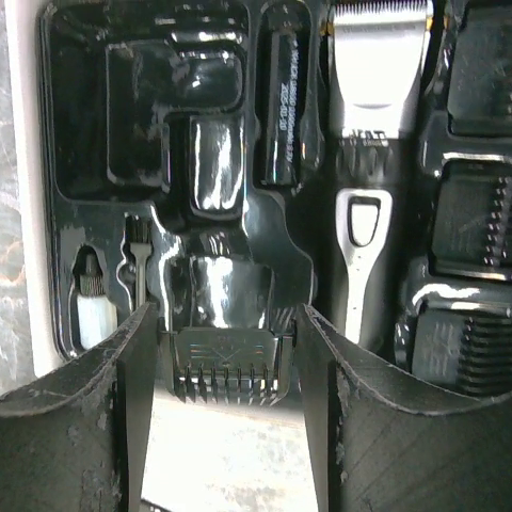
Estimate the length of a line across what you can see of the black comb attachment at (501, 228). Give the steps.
Physical span ≈ 4.8 cm
Opposite edges: (495, 280), (509, 165)
Span in the image = √((509 − 495)² + (280 − 165)²) = 116 px
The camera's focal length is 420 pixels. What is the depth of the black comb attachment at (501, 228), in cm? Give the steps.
Distance from the camera = focal length × physical span / span in the image = 420 × 4.8 / 116 = 17.4 cm
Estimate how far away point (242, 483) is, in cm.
29.0
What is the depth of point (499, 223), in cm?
17.3
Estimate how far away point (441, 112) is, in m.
0.170
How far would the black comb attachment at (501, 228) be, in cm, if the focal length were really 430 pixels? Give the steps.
Distance from the camera = focal length × physical span / span in the image = 430 × 4.8 / 116 = 17.8 cm
